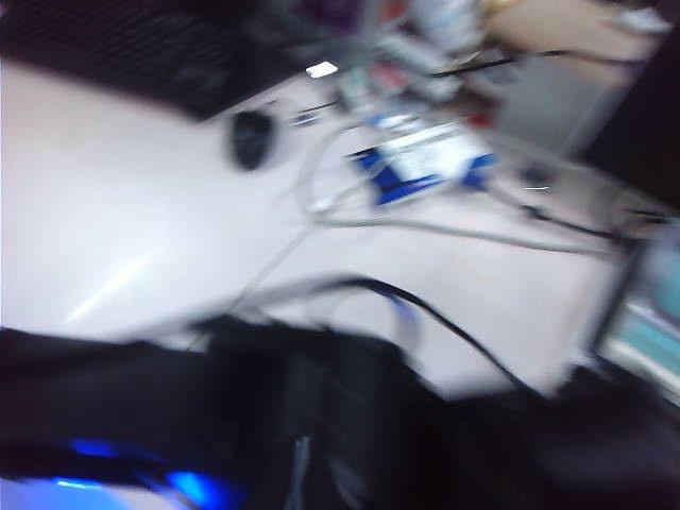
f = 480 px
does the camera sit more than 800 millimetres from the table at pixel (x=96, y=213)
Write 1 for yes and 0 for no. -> 0
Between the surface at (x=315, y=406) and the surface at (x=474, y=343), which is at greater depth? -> surface at (x=474, y=343)
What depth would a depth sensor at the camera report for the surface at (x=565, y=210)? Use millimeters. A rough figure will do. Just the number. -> 666
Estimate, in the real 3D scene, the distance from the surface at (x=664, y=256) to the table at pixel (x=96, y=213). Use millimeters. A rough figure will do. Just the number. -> 626
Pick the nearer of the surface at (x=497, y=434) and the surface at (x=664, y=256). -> surface at (x=497, y=434)
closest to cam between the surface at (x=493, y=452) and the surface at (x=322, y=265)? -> surface at (x=493, y=452)
